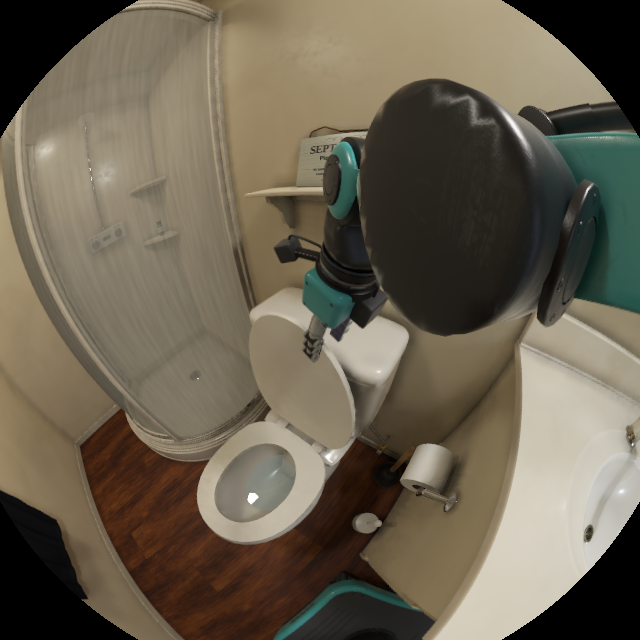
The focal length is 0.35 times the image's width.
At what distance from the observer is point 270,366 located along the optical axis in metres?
0.549

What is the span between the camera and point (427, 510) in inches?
14.49

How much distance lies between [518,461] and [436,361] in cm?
35.8

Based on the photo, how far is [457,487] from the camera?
1.017 feet

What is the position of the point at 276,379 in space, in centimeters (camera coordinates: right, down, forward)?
(-11.5, 15.7, 56.4)

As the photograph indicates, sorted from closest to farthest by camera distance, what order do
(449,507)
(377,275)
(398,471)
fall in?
(377,275) → (449,507) → (398,471)

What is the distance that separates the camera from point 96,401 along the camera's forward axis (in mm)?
934

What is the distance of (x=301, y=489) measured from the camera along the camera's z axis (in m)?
0.512

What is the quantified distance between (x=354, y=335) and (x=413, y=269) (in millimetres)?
420

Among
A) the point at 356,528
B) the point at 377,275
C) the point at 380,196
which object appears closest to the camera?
the point at 380,196

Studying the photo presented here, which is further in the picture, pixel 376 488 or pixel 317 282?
pixel 376 488

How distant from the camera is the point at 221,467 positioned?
556 mm

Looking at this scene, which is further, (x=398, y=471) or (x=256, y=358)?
(x=398, y=471)

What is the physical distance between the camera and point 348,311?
0.224 metres

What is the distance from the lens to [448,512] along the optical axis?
0.267 m

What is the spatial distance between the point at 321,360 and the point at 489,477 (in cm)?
37.9

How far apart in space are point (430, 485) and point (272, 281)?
753mm

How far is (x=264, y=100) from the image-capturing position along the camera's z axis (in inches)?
14.16

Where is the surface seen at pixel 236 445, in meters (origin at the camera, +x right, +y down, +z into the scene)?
(-0.279, 0.420, 0.624)

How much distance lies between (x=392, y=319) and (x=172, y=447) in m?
1.206

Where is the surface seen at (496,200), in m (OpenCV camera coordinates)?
(0.033, -0.022, 0.028)

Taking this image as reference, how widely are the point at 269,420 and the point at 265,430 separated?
0.054m

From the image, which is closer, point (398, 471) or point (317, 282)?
point (317, 282)
